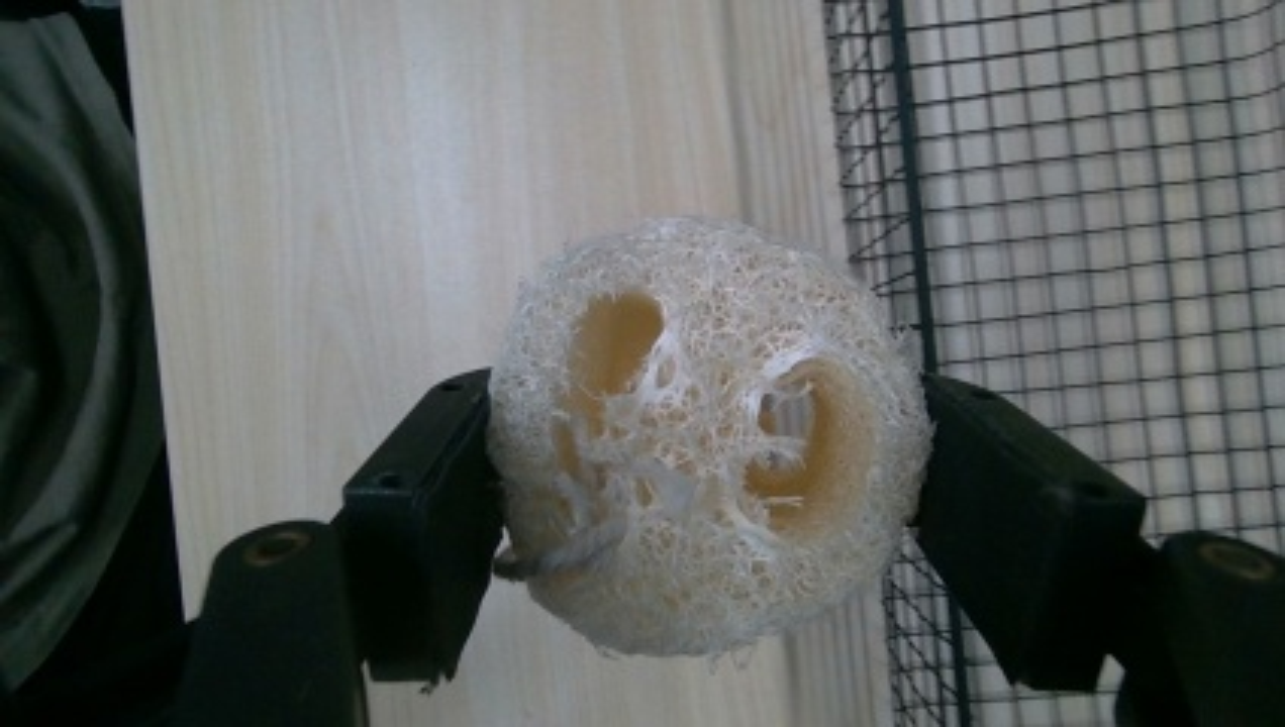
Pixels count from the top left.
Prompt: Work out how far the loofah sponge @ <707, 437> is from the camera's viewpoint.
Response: 7.6 cm

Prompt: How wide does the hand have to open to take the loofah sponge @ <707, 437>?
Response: 5.4 cm

